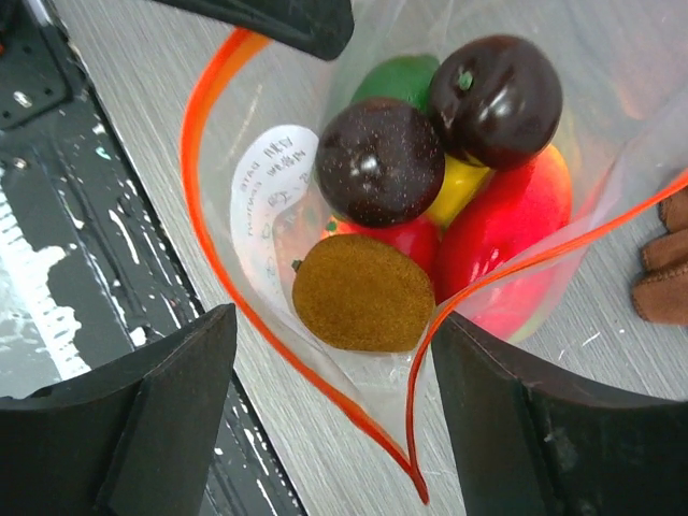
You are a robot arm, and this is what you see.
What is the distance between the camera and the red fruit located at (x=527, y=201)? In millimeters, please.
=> 214 mm
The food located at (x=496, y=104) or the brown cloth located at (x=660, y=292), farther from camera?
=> the brown cloth
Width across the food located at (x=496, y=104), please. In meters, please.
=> 0.060 m
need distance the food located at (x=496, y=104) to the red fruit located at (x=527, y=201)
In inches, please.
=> 2.1 in
